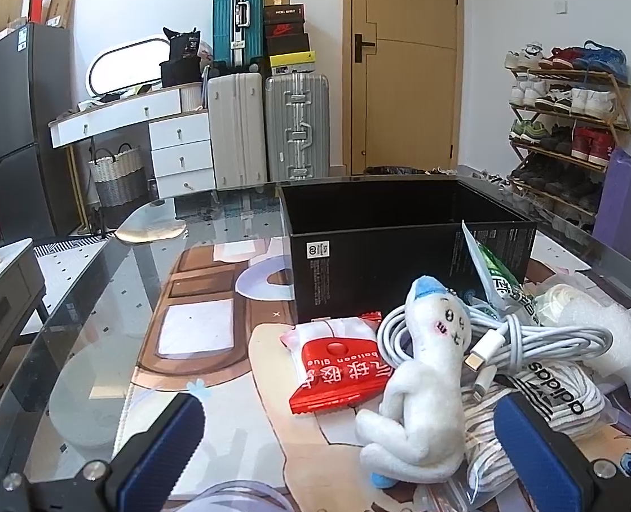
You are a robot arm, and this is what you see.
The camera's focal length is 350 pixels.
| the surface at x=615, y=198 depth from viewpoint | 1.00 m |
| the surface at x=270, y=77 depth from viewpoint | 1.71 m |
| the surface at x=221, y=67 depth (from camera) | 1.65 m |
